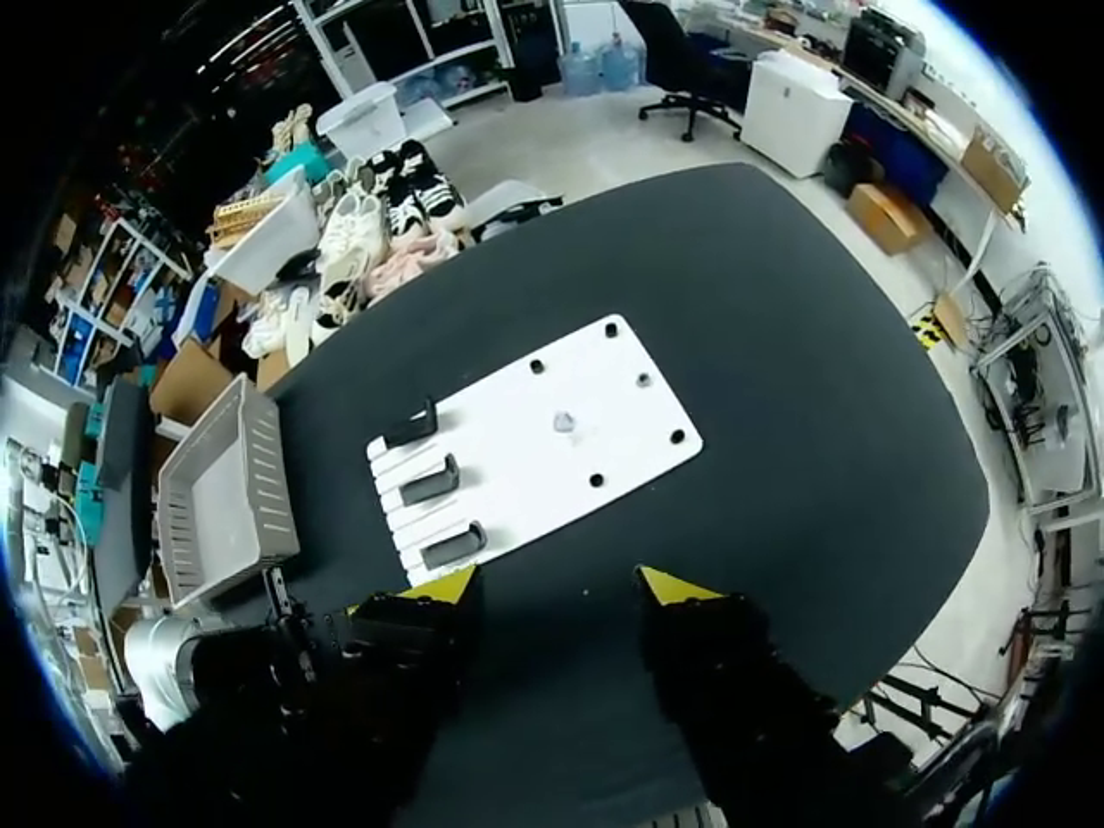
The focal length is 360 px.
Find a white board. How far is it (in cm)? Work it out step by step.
Location: (580, 421)
Edge pixels: (489, 376), (563, 525)
Size in pixels = √((563 − 489)² + (525 − 376)²) = 166 px
True size ≈ 15.8 cm
Depth = focal length × true size / size in pixels = 360 × 15.8 / 166 = 34.3 cm
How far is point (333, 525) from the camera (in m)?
0.343
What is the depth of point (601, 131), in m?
1.614
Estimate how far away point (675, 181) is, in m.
0.412
